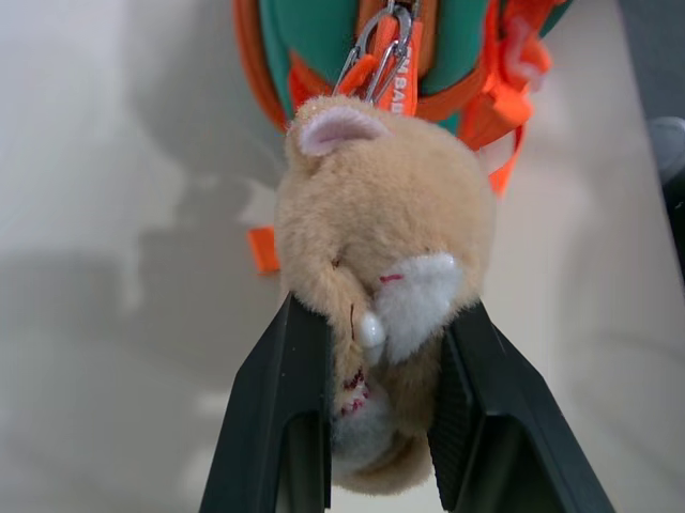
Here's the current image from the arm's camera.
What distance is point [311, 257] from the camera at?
7.4 cm from the camera.
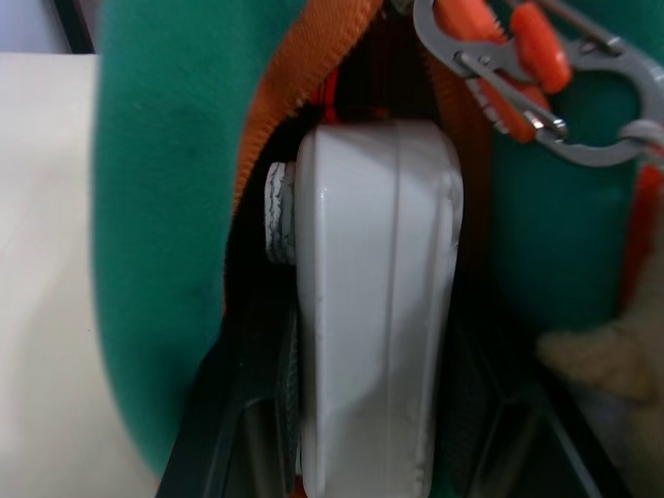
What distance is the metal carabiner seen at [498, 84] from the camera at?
6.1 cm from the camera.
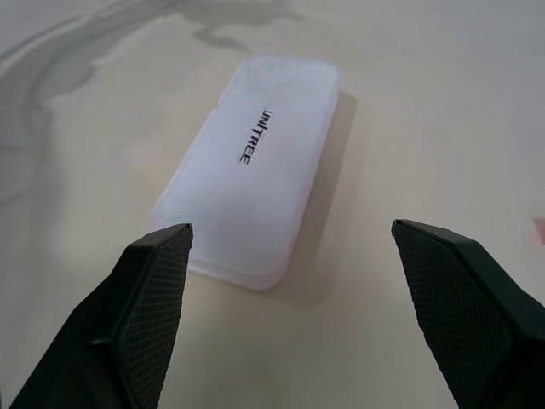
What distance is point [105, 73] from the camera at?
26.8 cm from the camera.
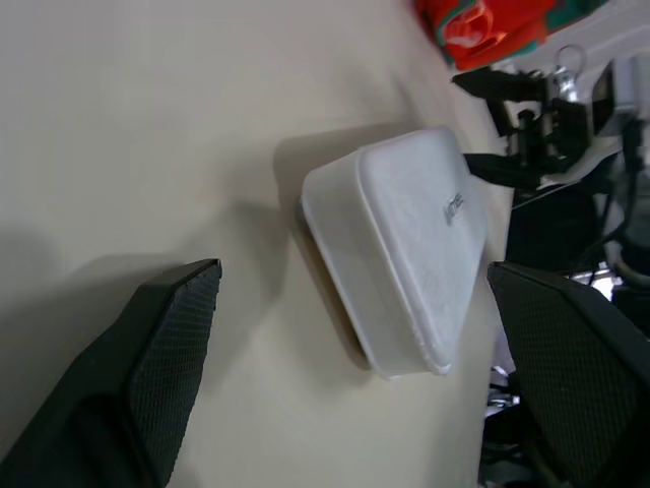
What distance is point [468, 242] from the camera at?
21.2 cm from the camera.
